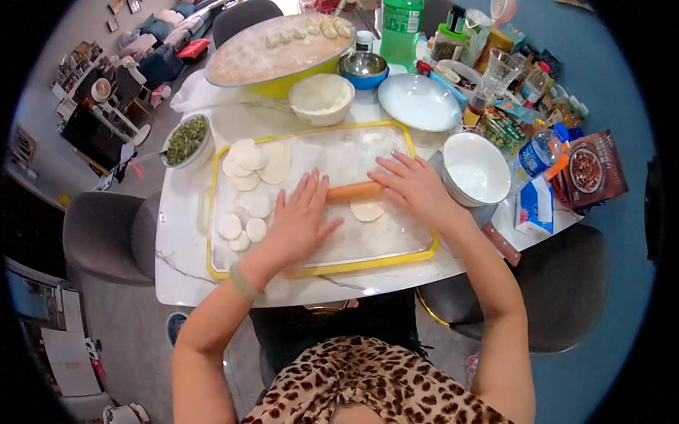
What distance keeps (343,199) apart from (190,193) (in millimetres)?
351

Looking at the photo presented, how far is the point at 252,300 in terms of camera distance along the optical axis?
0.936 ft

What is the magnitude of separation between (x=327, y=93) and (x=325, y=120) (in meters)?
0.084

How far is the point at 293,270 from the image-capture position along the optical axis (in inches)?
14.00

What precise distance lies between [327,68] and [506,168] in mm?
475

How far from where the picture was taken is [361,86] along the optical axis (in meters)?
0.465

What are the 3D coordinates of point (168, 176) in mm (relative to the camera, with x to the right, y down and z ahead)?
(-443, -93, 468)

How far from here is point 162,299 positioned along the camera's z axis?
361 mm

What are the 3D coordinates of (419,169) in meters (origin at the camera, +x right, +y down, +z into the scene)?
(0.152, -0.071, 0.347)

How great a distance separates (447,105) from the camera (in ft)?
1.381

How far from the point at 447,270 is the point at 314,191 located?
0.282 m

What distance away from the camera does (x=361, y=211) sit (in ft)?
1.233

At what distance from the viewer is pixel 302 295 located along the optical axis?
357 millimetres

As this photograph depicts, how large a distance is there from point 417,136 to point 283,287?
406mm

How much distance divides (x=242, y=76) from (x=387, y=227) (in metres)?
0.423

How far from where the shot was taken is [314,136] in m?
0.435

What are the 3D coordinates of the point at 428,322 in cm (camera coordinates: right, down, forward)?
(48.7, 55.5, 89.4)

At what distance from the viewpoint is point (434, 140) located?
1.420 ft

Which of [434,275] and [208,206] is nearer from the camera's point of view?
[434,275]
